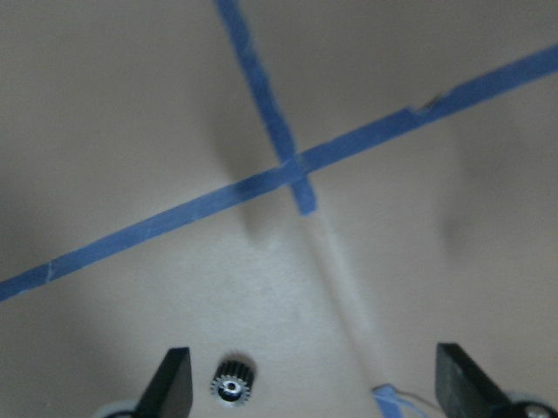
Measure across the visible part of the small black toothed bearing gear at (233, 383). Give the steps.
Actual span ≈ 2.3 cm
Endpoints: (211, 383), (252, 383)
Span in the image = 252 - 211 = 41 px
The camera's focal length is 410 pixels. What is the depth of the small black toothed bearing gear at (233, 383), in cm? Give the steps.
Depth = focal length * actual span / span in the image = 410 * 2.3 / 41 = 23.0 cm
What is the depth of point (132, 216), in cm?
20.0
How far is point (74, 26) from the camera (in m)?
0.176
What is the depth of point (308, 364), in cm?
21.5
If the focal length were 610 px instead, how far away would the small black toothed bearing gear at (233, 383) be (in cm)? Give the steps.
Depth = focal length * actual span / span in the image = 610 * 2.3 / 41 = 34.2 cm
